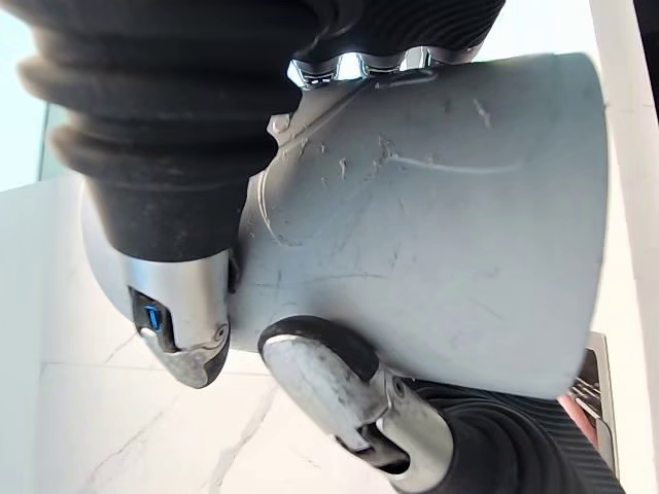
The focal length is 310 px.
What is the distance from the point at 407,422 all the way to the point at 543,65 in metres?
0.080

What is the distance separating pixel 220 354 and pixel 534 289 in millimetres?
78

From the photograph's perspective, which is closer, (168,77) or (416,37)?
(168,77)

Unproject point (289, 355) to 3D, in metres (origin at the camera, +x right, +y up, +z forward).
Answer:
(-0.007, -0.021, 0.067)

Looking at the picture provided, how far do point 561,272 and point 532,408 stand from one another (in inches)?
1.37

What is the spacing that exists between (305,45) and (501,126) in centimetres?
4.2

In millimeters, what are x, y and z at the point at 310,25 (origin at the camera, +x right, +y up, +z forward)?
(-2, 39, 51)

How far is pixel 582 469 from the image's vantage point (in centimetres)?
7.0

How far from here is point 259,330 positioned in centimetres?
8.4

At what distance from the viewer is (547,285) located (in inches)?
2.45

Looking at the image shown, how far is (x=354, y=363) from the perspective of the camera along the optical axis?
0.222ft

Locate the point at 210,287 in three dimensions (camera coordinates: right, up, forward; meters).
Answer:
(-0.026, -0.007, 0.073)

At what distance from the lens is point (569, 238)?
6.0cm

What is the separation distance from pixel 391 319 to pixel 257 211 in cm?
4.3

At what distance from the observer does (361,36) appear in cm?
7.6

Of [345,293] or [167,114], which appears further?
[345,293]

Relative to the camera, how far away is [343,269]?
74mm

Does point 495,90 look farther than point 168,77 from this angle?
Yes

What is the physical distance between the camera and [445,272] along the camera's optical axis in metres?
0.067

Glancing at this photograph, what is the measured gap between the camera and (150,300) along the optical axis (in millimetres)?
70

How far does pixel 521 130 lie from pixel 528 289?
0.032 meters
